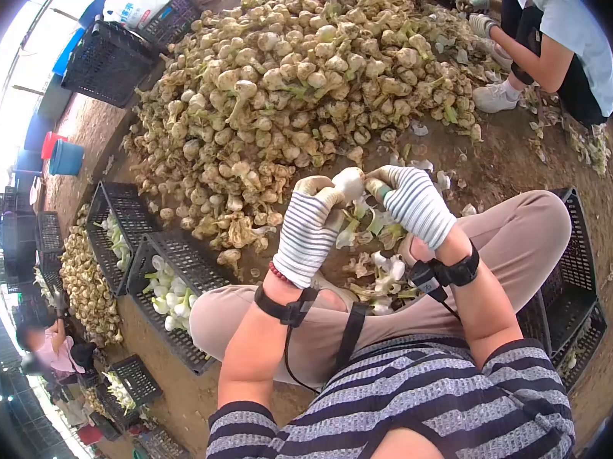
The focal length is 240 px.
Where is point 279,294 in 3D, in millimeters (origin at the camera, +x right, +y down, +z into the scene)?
(-36, 86, 303)

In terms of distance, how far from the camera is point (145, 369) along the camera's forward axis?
39.82 inches

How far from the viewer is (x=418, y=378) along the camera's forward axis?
0.641 feet

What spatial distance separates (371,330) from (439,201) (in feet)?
0.86

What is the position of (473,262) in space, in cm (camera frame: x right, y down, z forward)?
(20.6, 4.1, 23.5)

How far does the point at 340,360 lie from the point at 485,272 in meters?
0.28

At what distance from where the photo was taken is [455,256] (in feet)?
0.79

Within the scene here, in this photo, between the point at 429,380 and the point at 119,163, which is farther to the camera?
the point at 119,163

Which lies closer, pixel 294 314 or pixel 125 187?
pixel 294 314

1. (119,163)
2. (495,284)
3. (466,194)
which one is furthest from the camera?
(119,163)

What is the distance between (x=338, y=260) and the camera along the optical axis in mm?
711

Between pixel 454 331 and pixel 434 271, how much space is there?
0.17 metres

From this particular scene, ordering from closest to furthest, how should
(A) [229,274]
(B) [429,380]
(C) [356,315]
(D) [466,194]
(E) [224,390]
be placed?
(B) [429,380], (E) [224,390], (C) [356,315], (D) [466,194], (A) [229,274]

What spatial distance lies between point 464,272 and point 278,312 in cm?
24.9

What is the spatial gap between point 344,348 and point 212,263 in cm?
60.4

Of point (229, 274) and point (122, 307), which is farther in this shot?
point (122, 307)

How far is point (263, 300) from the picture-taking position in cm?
30.9

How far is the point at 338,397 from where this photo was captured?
0.728 ft

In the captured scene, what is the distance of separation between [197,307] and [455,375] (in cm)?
39.2

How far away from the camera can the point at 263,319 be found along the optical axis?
30.3 cm

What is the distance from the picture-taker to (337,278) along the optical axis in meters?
0.71

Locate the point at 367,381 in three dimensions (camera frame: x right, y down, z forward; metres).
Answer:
(0.076, 0.188, 0.240)

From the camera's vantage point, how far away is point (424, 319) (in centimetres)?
35.6
